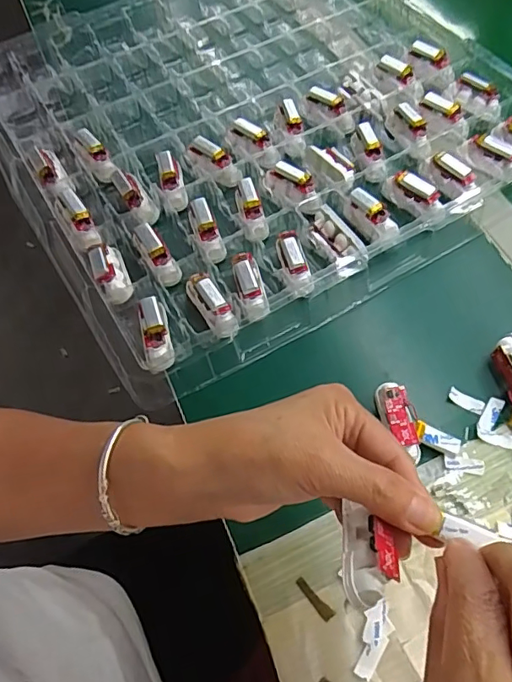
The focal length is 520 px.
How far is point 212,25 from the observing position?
0.606 metres

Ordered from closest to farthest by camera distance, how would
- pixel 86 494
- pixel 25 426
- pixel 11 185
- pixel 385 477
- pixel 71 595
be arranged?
pixel 385 477
pixel 86 494
pixel 25 426
pixel 71 595
pixel 11 185

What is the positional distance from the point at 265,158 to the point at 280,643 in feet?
1.304

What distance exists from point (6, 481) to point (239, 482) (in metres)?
0.130

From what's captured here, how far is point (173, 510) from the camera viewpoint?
26.4 centimetres

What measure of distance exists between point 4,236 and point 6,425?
135.6 cm

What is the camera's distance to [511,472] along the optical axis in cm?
34.2

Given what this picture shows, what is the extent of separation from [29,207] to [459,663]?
18.22 inches

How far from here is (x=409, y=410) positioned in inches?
13.97

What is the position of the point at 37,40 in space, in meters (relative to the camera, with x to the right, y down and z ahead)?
(-0.235, -0.324, 0.602)

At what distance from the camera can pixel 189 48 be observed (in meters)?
0.599

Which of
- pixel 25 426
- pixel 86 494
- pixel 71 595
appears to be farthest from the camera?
pixel 71 595

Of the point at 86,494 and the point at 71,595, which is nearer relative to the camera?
the point at 86,494

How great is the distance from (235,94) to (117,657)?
1.747 feet

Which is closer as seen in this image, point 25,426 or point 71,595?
point 25,426

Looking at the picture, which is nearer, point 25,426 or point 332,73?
point 25,426

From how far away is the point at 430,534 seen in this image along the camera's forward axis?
22.8 centimetres

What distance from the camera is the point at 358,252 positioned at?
0.421m

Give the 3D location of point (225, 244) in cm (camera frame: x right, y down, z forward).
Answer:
(-2.3, -7.7, 44.4)

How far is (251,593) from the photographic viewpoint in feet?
1.045

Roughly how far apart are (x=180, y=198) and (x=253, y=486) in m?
0.315

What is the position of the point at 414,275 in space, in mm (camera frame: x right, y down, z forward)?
(136, -53, 438)

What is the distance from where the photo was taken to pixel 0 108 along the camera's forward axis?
555 mm
